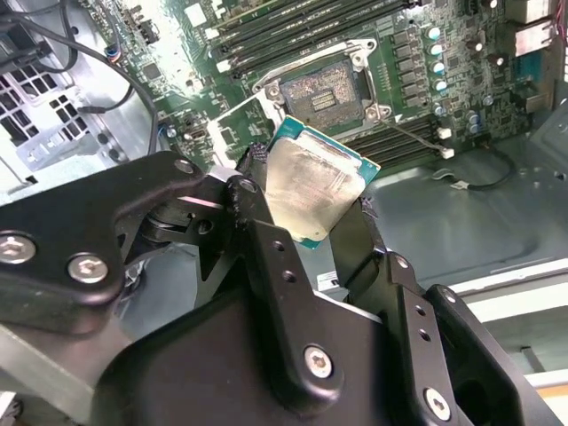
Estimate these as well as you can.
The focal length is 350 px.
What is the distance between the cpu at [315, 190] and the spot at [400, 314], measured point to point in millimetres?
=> The cpu at [315, 190] and the spot at [400, 314] are 69 millimetres apart.
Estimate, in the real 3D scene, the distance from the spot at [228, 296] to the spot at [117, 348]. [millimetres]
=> The estimated distance from the spot at [117, 348] to the spot at [228, 296] is 23 millimetres.
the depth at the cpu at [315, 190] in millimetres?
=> The depth at the cpu at [315, 190] is 147 millimetres.
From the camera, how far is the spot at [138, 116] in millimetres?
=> Looking through the camera, the spot at [138, 116] is about 319 millimetres away.
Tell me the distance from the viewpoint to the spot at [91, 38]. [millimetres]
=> The spot at [91, 38] appears at a camera distance of 280 millimetres.
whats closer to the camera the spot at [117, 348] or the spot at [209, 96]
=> In this photo, of the spot at [117, 348] and the spot at [209, 96], the one closer to the camera is the spot at [117, 348].
